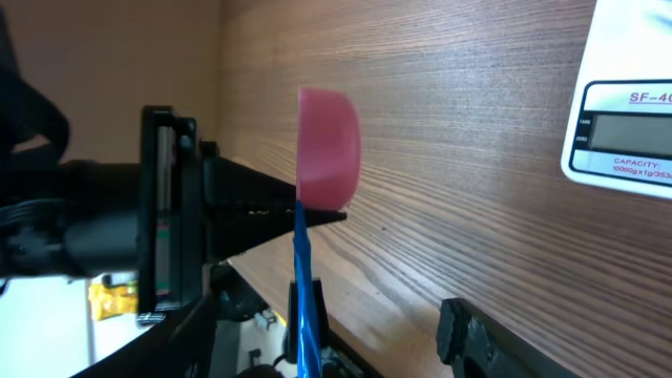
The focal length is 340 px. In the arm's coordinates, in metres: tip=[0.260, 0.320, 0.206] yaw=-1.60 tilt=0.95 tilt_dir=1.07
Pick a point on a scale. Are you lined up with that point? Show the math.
Scale: at (616, 150)
Spot straight below the gripper: (581, 233)
Gap right in the picture ≈ 0.020 m
Gap up in the picture ≈ 0.054 m
Picture right, in the arm's axes = (cos(yaw), sin(yaw)) = (cos(-1.60), sin(-1.60)) = (-0.029, -1.000)
Picture up, in the arm's axes = (-sin(yaw), cos(yaw)) = (1.000, -0.029)
Move = gap right · picture right + gap up · picture up = 0.020 · (-0.029, -1.000) + 0.054 · (1.000, -0.029) = (0.053, -0.022) m
Target = tip + move = (0.260, 0.320) + (0.053, -0.022) = (0.313, 0.298) m
Distance to move = √(0.053² + (-0.022)²) = 0.057 m
Lined up (within 0.02 m)? 0.057 ≥ 0.02, so no
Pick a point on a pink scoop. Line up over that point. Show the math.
Pink scoop: at (330, 138)
Spot straight below the gripper: (581, 233)
Gap right in the picture ≈ -0.061 m
Gap up in the picture ≈ 0.056 m
Picture right, in the arm's axes = (cos(yaw), sin(yaw)) = (cos(-1.60), sin(-1.60)) = (-0.029, -1.000)
Picture up, in the arm's axes = (-sin(yaw), cos(yaw)) = (1.000, -0.029)
Move = gap right · picture right + gap up · picture up = -0.061 · (-0.029, -1.000) + 0.056 · (1.000, -0.029) = (0.058, 0.059) m
Target = tip + move = (0.260, 0.320) + (0.058, 0.059) = (0.318, 0.379) m
Distance to move = √(0.058² + 0.059²) = 0.083 m
Lined up to begin with (within 0.02 m)? 0.083 ≥ 0.02, so no
